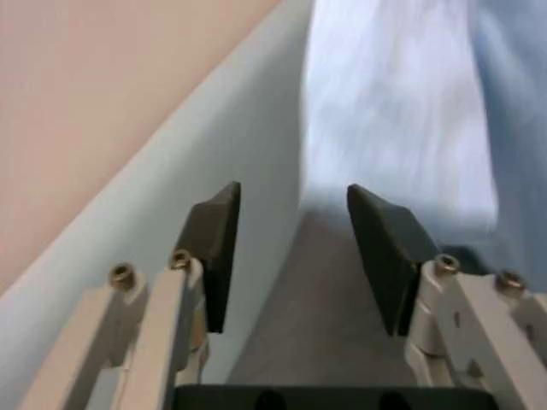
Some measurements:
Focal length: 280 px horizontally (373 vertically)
### What depth does the camera see pixel (334, 269) at (centimetres)?
69.0 centimeters

### How far off is pixel (217, 374) from whoever took this picture (centimetres)?
58.7 centimeters

### i need the depth for pixel (321, 243)
Give it in centimetres.
74.8 centimeters

### Camera distance of pixel (248, 214) (centimetres)?
63.7 centimeters

### Range to pixel (328, 266) (centimetres)?
70.2 centimeters

### From the camera's point of view, is pixel (145, 249) more than 30 centimeters away?
yes

### Please compute the straight-line distance between pixel (328, 266) and pixel (217, 374). Give it in centimetres.
32.3 centimeters

